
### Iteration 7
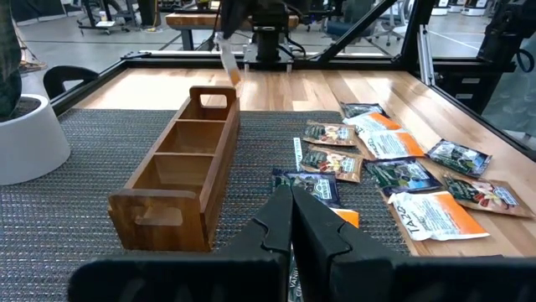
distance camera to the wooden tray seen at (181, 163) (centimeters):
29.1

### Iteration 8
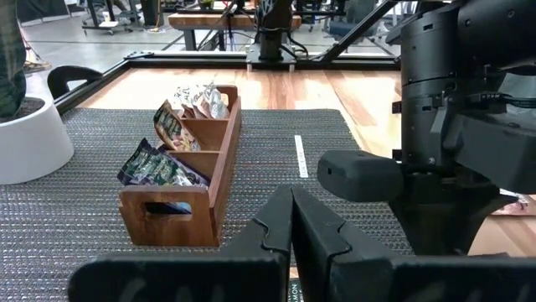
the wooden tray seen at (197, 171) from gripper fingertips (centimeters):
22.0
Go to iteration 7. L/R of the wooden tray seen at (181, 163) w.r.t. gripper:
left
